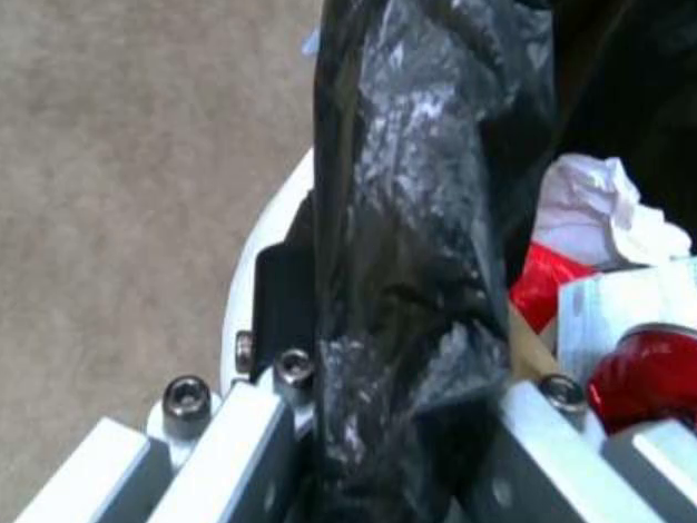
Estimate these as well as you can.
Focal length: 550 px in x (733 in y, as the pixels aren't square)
> Does the gap between the lens and pixel <640, 258> exceed 0.3 meters? Write 1 for yes and 0 for no.
0
> In the actual world, pixel <66, 97> is how far from pixel <293, 131> (meters)?
0.204 meters.
> Between pixel <293, 131> and pixel <70, 126>, what's closest to the camera?
Pixel <70, 126>.
> Pixel <292, 29> from pixel <82, 90>, distance (meters)?
0.216 meters.
> So how far away from us is pixel <111, 326> in this picture (meters)?
0.400 meters.
> closer one? pixel <292, 29> / pixel <66, 97>
Pixel <66, 97>.
> How far into the scene is pixel <82, 90>, counting from the camera (meters)?
0.440 meters.
